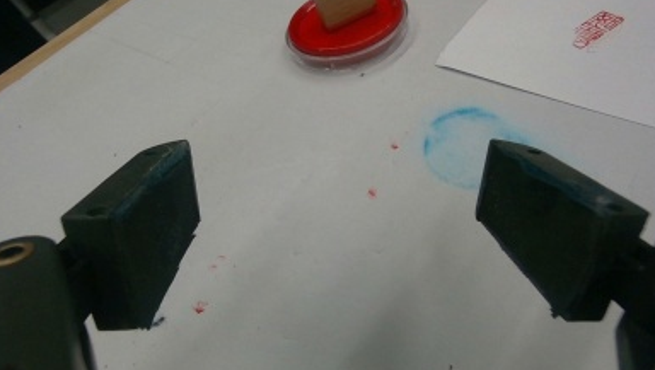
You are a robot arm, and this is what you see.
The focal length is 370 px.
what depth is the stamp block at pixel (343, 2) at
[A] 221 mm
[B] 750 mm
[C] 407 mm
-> A
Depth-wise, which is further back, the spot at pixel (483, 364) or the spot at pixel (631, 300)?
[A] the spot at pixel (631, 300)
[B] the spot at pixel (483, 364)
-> B
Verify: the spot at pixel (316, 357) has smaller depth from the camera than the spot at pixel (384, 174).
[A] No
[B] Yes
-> B
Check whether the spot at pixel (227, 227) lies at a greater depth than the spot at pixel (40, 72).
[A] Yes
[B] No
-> B
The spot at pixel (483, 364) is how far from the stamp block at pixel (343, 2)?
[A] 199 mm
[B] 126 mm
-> A
